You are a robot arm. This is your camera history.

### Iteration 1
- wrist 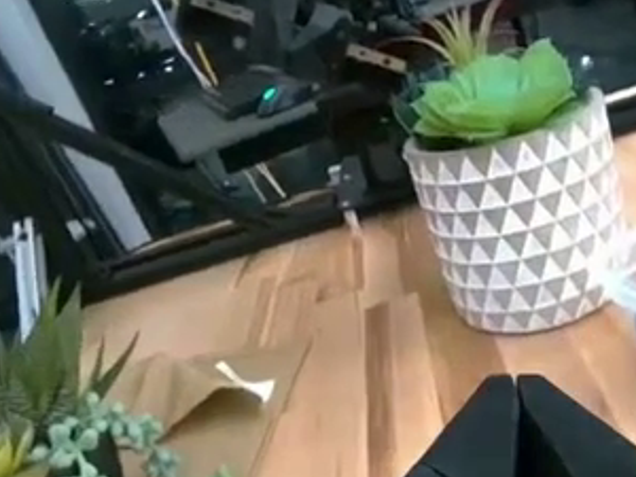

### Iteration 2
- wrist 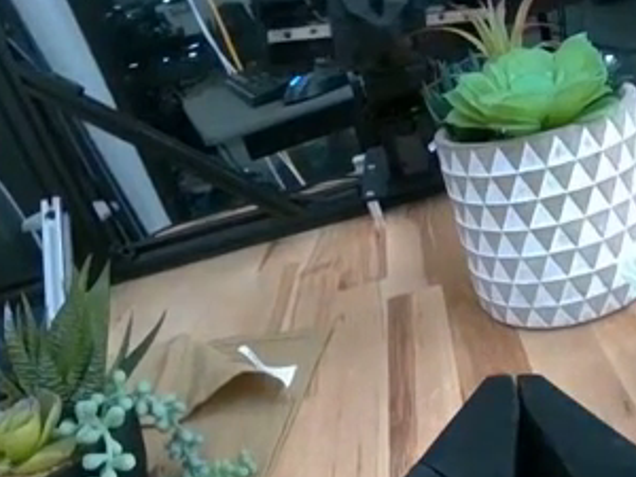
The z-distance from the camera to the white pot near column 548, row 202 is 38 cm.
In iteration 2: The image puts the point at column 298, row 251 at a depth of 71 cm.
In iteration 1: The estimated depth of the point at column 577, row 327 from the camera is 41 cm.
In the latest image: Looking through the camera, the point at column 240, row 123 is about 117 cm away.
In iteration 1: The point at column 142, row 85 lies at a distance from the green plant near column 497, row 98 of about 345 cm.
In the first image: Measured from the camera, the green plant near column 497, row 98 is 39 cm away.
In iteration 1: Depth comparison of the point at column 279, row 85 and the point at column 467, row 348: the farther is the point at column 279, row 85.
